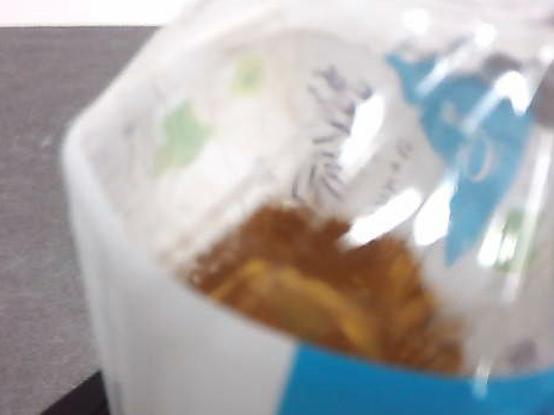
distance from camera to the point at (34,136): 0.43m
est. distance the point at (82,125) to the point at (34,136): 0.04m
the point at (43,33) z distance from camera: 0.55m
estimated depth of the point at (208,64): 0.43m
measured depth of the point at (264,384): 0.12m
the point at (82,125) camera depth: 0.43m
the point at (277,187) depth: 0.33m
